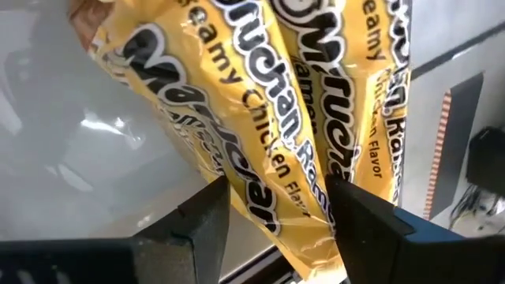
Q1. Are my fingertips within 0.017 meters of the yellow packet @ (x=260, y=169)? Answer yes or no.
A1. no

